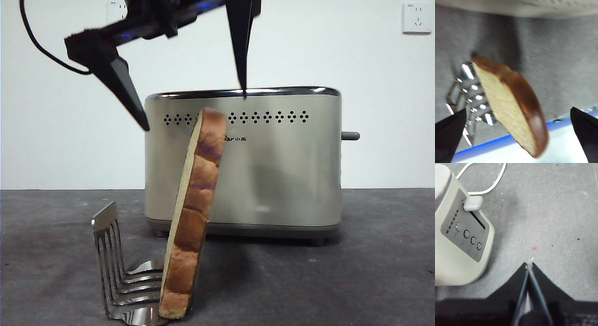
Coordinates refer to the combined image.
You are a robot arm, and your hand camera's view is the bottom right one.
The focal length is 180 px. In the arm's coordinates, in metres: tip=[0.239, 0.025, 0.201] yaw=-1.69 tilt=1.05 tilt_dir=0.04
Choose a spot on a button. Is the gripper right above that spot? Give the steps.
Button: at (466, 234)
Where the gripper would land: (562, 319)
Gap right in the image ~ -0.130 m
Gap up in the image ~ 0.110 m
Image right, in the arm's axes = (cos(yaw), sin(yaw)) = (cos(-1.69), sin(-1.69)) = (-0.119, -0.993)
Image up, in the arm's axes = (-sin(yaw), cos(yaw)) = (0.993, -0.119)
Move = gap right * image right + gap up * image up = -0.130 * (-0.119, -0.993) + 0.110 * (0.993, -0.119) = (0.125, 0.116) m
Goal = tip + move = (0.239, 0.025) + (0.125, 0.116) = (0.364, 0.141) m
Length of the move = sqrt(0.125**2 + 0.116**2) = 0.171 m
Lined up (within 0.02 m)? 0.171 >= 0.02, so no
